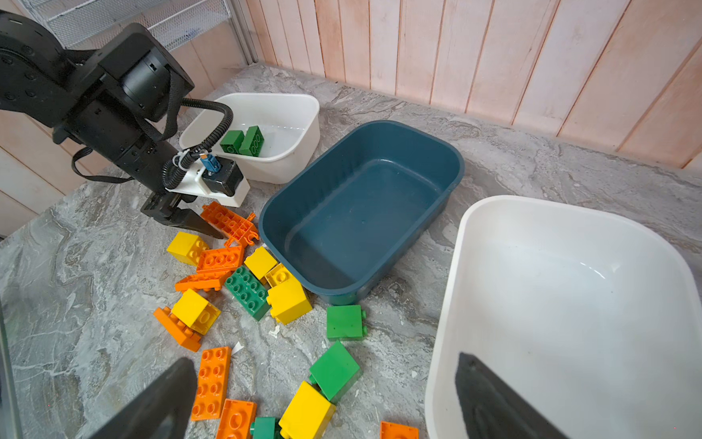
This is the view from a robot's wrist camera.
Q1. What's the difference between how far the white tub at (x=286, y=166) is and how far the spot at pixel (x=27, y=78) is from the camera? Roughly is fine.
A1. The white tub at (x=286, y=166) is farther by 0.21 m.

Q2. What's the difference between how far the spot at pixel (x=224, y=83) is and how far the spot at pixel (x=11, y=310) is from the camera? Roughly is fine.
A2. The spot at pixel (x=224, y=83) is farther by 0.33 m.

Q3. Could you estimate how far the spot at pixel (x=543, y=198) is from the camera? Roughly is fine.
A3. Looks like 0.37 m.

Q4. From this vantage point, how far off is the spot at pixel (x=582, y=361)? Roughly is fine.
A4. Somewhere near 0.26 m.

